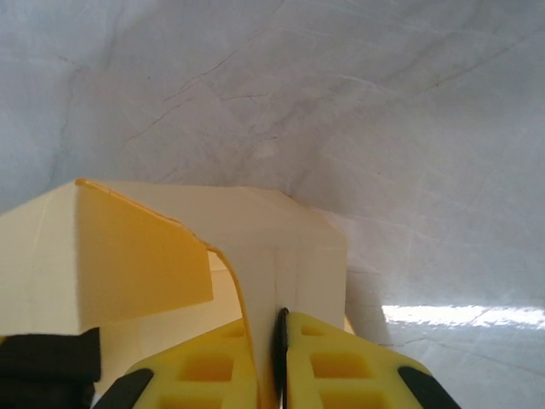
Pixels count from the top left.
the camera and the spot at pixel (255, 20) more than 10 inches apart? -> No
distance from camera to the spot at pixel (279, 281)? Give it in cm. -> Approx. 9.2 centimeters
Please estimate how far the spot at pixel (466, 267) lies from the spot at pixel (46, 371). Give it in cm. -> Approx. 20.7 centimeters
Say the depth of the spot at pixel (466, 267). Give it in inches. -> Approx. 5.4 inches
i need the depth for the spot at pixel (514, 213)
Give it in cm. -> Approx. 12.4 centimeters
